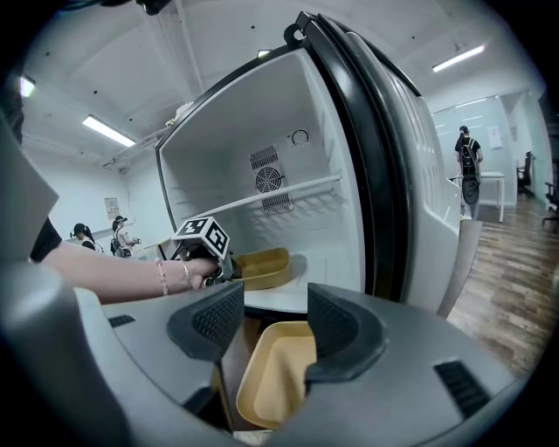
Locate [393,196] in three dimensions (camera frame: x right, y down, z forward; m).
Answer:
(0.104, -0.020, 0.095)

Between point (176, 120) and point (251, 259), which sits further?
point (251, 259)

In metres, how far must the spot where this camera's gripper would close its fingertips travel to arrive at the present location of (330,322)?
0.058

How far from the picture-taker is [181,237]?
0.209 metres

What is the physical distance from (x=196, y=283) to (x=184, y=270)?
1.21 inches

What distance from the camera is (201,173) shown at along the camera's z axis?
363 mm

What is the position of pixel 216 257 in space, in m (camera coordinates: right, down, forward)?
(-0.117, 0.073, 0.233)

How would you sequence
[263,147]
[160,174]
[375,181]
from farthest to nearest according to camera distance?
[263,147] → [160,174] → [375,181]

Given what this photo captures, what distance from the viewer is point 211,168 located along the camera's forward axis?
1.318 ft

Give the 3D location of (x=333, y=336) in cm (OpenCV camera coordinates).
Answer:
(3.4, 7.2, 6.2)

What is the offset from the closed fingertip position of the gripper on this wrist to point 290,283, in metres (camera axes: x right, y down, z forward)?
(0.037, 0.098, 0.187)

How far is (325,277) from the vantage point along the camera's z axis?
11.07 inches

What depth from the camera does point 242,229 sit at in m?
0.475

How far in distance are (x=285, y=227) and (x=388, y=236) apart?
1.050 ft

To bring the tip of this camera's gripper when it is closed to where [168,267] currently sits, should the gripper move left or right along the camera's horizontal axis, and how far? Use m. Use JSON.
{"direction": "left", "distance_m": 0.182}

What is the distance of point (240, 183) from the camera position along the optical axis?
0.431 m

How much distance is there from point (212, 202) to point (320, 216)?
0.334 m

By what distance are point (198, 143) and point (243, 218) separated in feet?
0.906

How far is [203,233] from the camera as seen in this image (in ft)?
0.691

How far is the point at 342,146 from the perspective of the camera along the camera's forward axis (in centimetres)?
13.2

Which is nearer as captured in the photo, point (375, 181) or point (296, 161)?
point (375, 181)

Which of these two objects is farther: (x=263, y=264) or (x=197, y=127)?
(x=263, y=264)

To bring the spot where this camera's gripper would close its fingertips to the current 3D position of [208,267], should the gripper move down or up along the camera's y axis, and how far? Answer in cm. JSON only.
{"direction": "down", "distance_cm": 3.7}

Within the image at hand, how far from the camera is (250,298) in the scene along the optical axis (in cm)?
27.7

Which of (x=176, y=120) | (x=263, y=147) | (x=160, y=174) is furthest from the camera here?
(x=263, y=147)

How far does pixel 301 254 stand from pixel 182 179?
1.353ft

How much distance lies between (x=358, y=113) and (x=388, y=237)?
122mm
